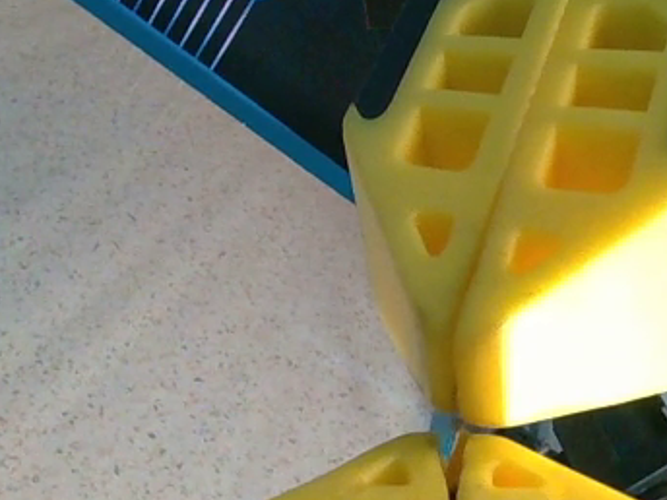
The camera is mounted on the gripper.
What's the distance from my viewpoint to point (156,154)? In this image, the depth of point (156,154) is roughly 59.6 centimeters.
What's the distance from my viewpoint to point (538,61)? In this image, the depth of point (538,61) is roughly 9.7 centimeters.
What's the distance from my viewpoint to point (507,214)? In this image, the depth of point (507,214) is roughly 8.5 centimeters.
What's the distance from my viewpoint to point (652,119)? In this image, the depth of point (652,119) is roughly 8.6 centimeters.
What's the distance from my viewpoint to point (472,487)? In this image, the depth of point (472,487) is roughly 7.7 centimeters.
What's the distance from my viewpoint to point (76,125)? In this image, the depth of point (76,125) is roughly 56.9 centimeters.
